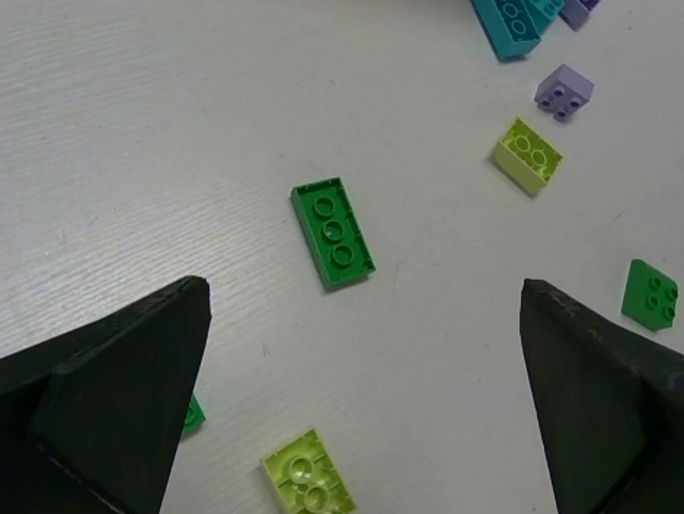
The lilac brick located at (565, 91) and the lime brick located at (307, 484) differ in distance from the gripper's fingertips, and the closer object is the lime brick.
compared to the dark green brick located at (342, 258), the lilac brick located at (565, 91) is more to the right in this shot.
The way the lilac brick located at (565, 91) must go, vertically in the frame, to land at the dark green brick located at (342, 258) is down.
